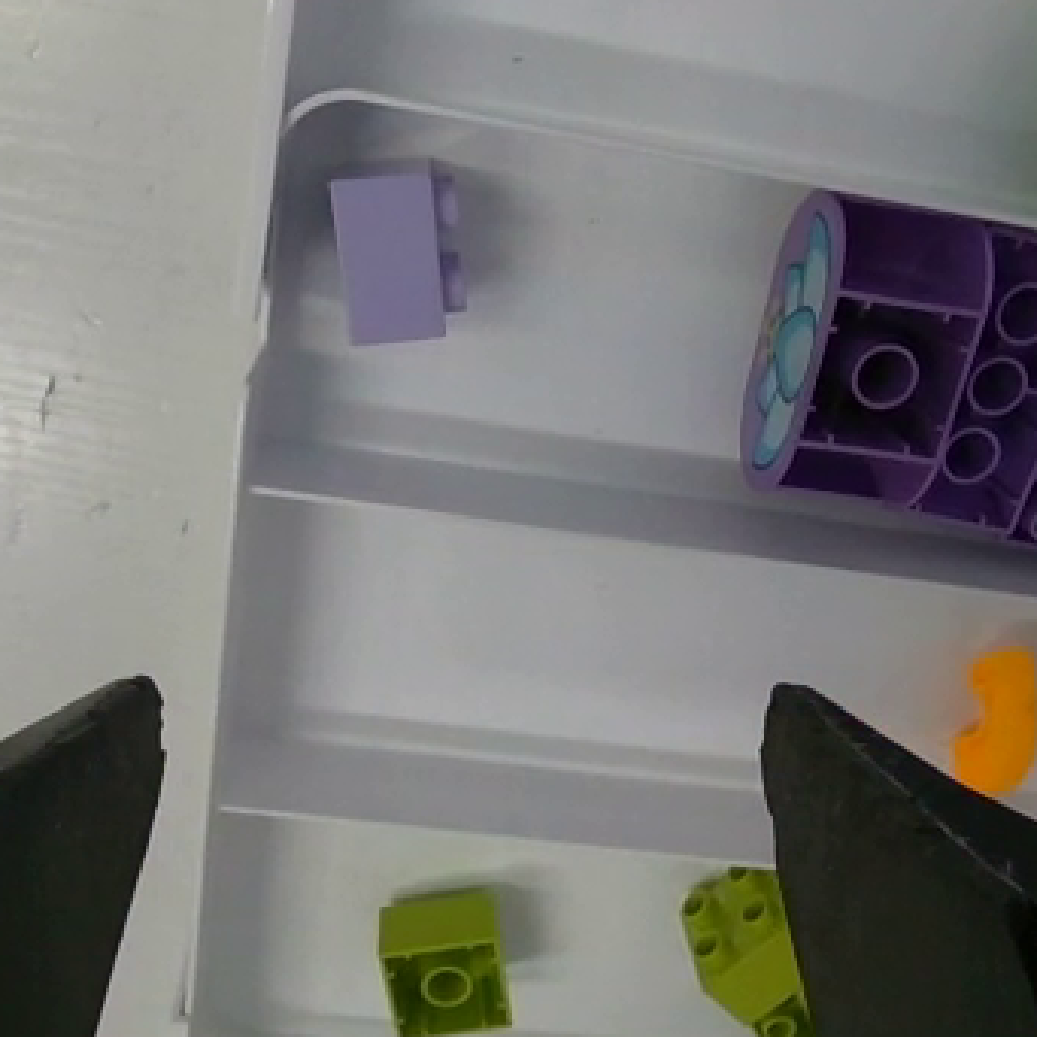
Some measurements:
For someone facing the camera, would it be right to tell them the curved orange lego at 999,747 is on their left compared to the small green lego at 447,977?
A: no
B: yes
B
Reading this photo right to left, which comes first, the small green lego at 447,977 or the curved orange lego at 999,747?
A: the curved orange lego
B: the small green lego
A
